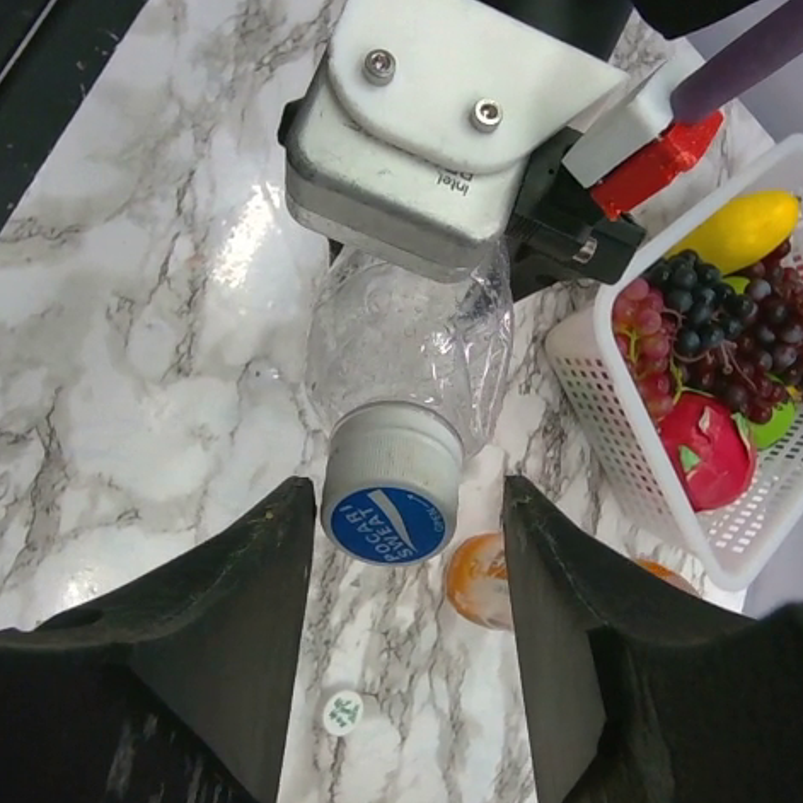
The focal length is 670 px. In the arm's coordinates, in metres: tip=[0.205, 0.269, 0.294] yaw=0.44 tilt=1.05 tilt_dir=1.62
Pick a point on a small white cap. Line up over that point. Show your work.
Small white cap: at (340, 711)
Spot straight below the gripper: (406, 494)
Error right in the image ~ 0.114 m, after correcting for the viewing angle (in raw pixels, the point is left of the landing spot)
Error up in the image ~ -0.159 m
Image right, in the arm's axes = (cos(yaw), sin(yaw)) = (cos(0.44), sin(0.44)) = (0.905, 0.426)
Image up, in the arm's axes = (-sin(yaw), cos(yaw)) = (-0.426, 0.905)
Move = error right * image right + error up * image up = 0.114 * (0.905, 0.426) + (-0.159) * (-0.426, 0.905) = (0.171, -0.095) m
New position = tip + move = (0.205, 0.269) + (0.171, -0.095) = (0.376, 0.174) m
Distance to move = sqrt(0.171**2 + (-0.095)**2) = 0.196 m
Lined up before the move (within 0.02 m)? 0.196 >= 0.02, so no
